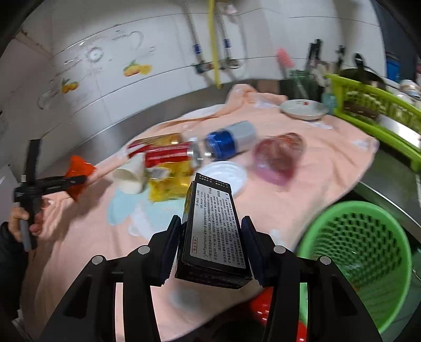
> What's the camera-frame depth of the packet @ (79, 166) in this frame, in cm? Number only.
26.9
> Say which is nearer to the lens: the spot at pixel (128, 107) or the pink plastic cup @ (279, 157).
pink plastic cup @ (279, 157)
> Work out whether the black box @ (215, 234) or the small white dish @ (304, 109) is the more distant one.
small white dish
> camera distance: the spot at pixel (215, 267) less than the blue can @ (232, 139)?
yes
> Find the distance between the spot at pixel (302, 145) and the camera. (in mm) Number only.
256
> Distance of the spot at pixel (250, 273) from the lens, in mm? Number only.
84
